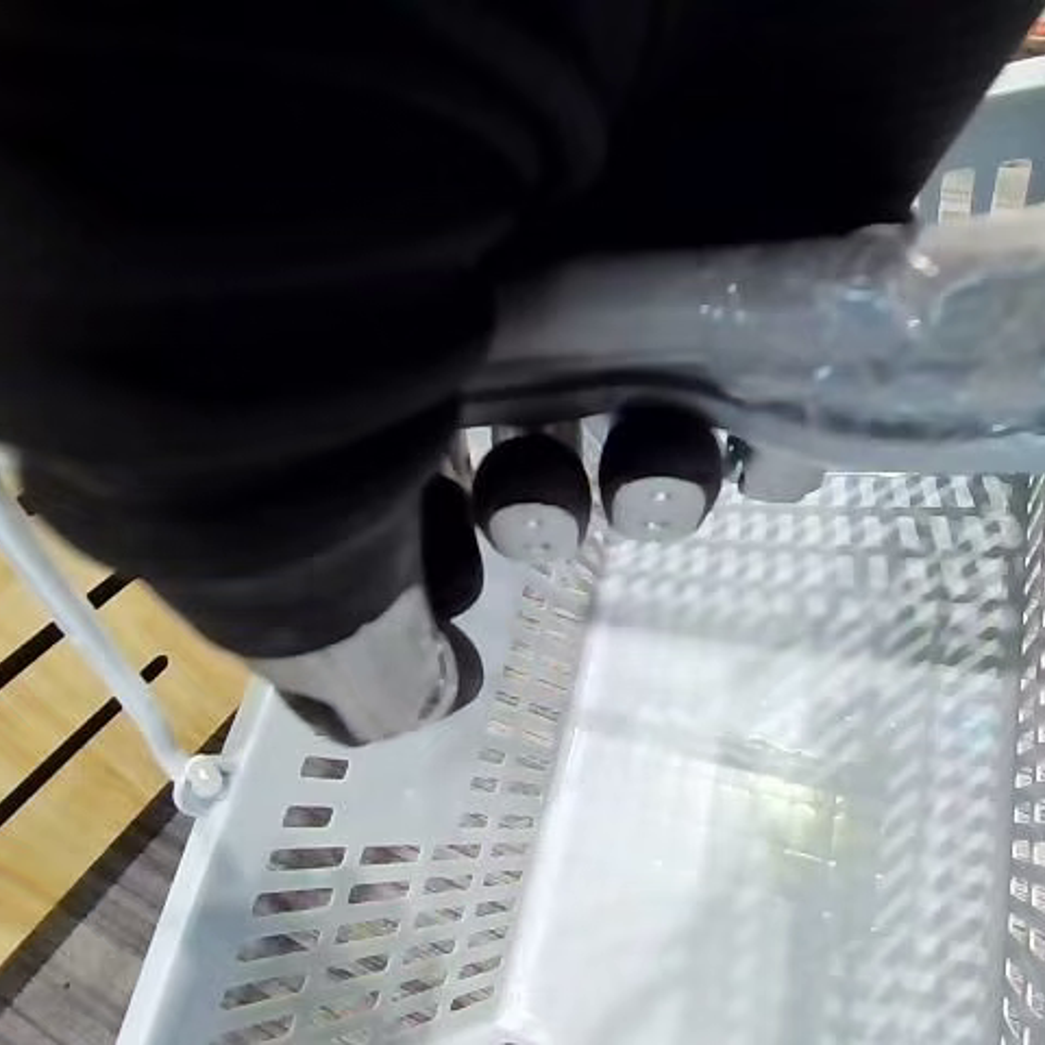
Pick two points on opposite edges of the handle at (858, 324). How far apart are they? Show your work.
Physical size: about 2.7 cm
Endpoints: (858, 234), (858, 466)
Size in pixels = 466 - 234 = 232 px
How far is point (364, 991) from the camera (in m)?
0.249
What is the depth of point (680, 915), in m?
0.312
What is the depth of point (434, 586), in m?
0.090
